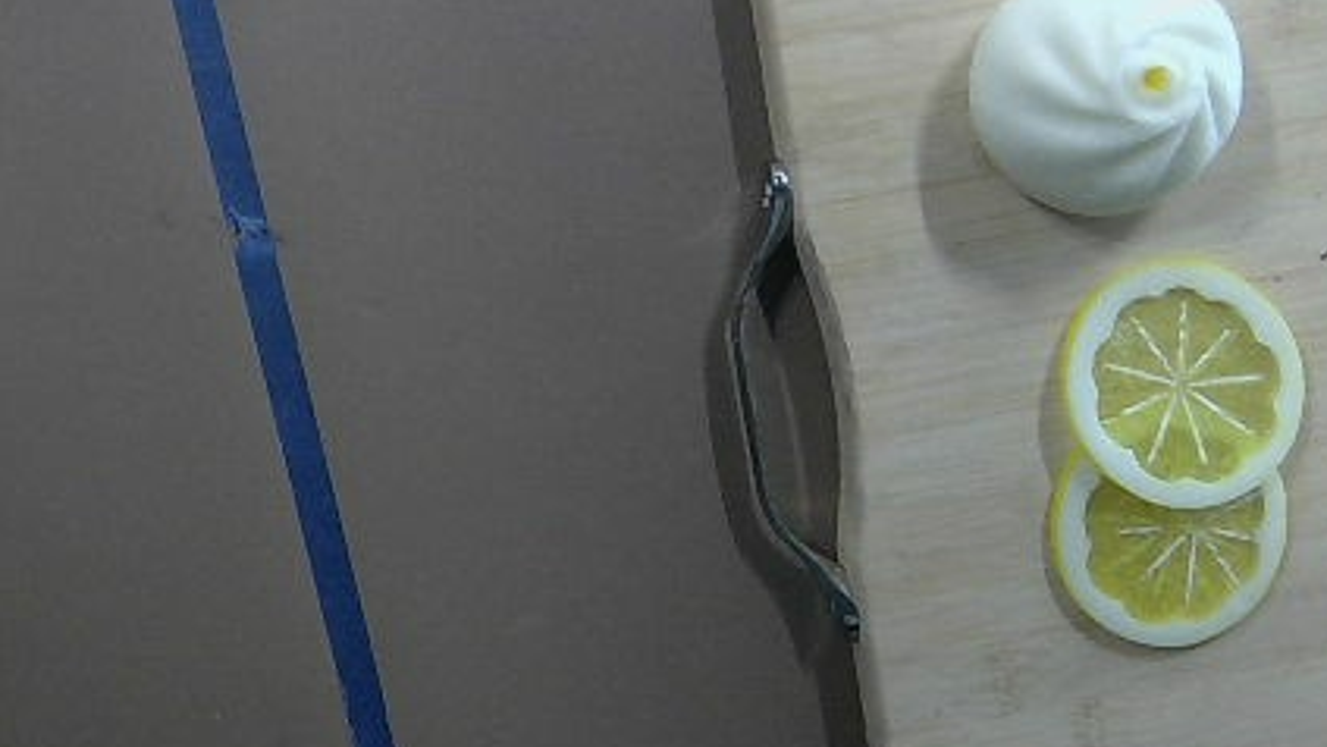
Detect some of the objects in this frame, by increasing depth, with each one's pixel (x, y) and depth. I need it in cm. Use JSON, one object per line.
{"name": "lemon slice", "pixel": [1184, 384], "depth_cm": 34.8}
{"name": "lemon slice", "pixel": [1149, 575], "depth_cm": 35.4}

